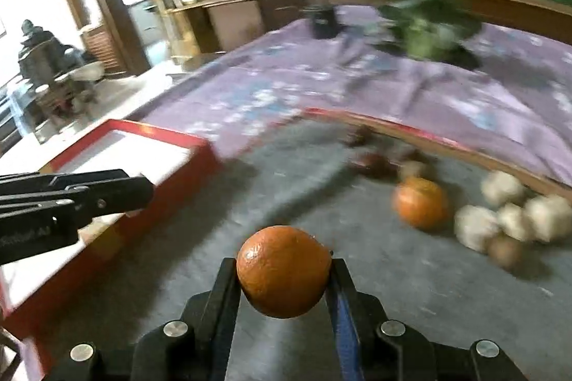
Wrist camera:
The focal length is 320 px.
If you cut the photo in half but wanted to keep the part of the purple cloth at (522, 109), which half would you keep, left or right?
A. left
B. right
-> B.
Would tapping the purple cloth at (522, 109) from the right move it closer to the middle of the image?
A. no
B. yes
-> B.
